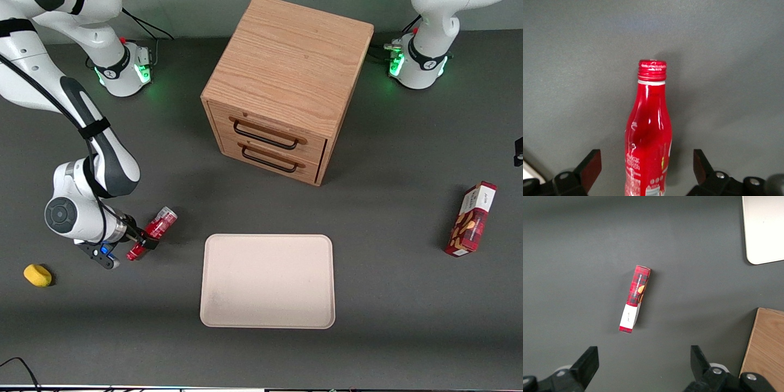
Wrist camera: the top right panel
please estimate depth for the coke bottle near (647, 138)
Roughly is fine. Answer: 14 centimeters
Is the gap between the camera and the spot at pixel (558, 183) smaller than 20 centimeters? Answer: yep
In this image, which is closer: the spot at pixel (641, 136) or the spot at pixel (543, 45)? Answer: the spot at pixel (641, 136)
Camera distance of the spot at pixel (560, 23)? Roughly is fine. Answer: 16 centimeters
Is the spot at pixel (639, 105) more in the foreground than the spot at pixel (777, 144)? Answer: yep
